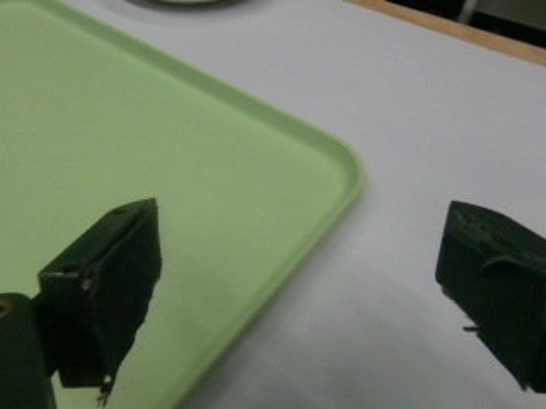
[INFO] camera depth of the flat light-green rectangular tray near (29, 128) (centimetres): 22.4
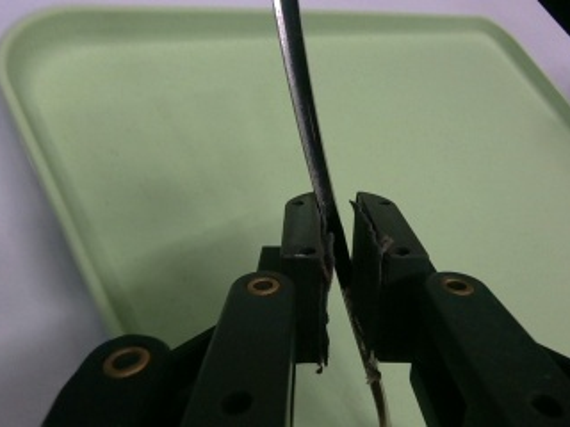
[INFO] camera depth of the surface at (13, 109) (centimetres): 11.7
